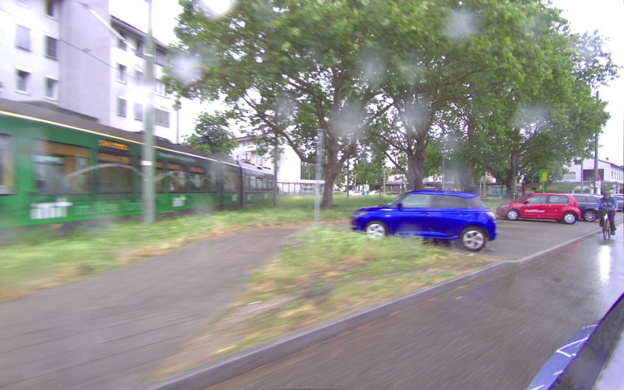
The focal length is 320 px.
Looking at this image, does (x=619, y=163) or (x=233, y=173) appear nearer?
(x=233, y=173)

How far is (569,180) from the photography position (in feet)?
221

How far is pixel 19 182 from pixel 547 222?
20.3 metres

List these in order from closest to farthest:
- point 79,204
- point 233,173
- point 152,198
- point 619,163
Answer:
point 79,204 → point 152,198 → point 233,173 → point 619,163

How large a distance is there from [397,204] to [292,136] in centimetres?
1472

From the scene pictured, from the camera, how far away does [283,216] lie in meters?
12.1

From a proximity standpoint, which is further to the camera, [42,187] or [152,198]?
[152,198]

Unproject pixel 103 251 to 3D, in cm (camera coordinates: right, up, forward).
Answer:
(-367, -104, 580)

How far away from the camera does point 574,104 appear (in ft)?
90.0

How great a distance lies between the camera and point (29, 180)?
7.24 m

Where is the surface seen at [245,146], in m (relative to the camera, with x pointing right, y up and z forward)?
(-12.44, 8.60, 64.35)

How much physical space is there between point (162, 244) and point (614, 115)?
3862 centimetres

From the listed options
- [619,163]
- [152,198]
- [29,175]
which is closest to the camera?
[29,175]

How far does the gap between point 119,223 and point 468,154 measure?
96.4ft

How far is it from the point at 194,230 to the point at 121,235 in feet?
6.40

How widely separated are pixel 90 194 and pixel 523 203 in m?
18.9

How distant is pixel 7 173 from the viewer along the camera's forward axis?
23.0 feet

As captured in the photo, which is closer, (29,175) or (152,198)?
(29,175)

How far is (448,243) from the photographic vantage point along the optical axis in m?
8.92

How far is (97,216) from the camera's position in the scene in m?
9.15

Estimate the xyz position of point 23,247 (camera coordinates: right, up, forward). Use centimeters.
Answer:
(-501, -95, 568)

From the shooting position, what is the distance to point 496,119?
2446 centimetres

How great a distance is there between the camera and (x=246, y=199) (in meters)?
22.4
